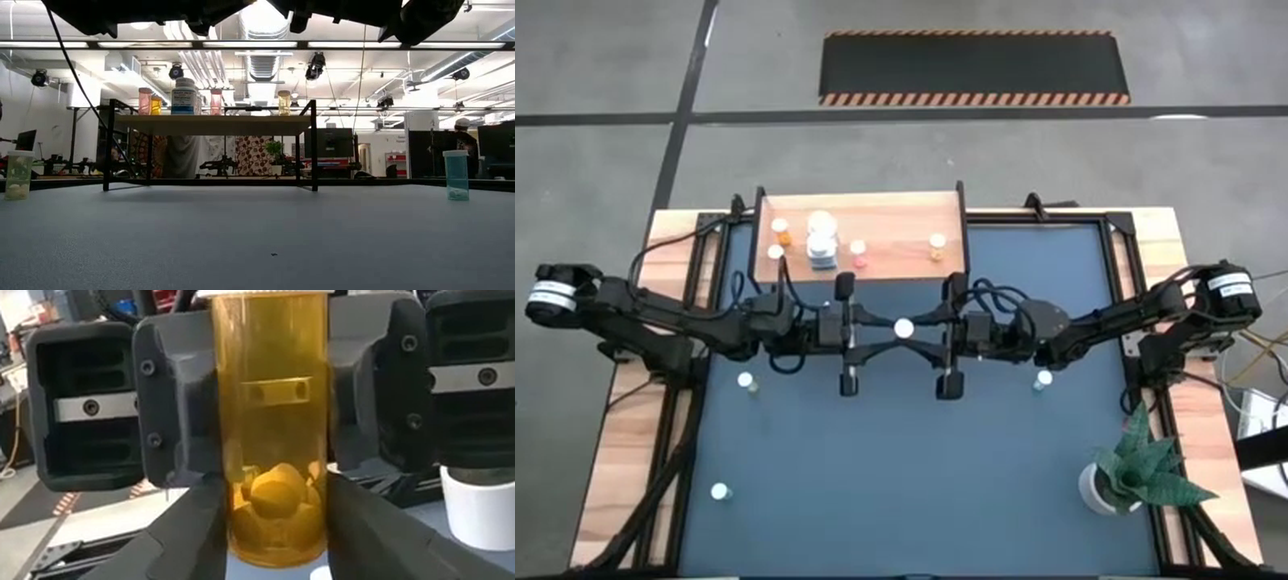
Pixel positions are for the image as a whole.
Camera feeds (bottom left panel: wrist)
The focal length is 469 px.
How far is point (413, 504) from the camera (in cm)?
58.4
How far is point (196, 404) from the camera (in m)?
0.095
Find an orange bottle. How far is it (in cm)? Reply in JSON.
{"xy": [270, 414], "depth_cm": 9.4}
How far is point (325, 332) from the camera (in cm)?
9.5
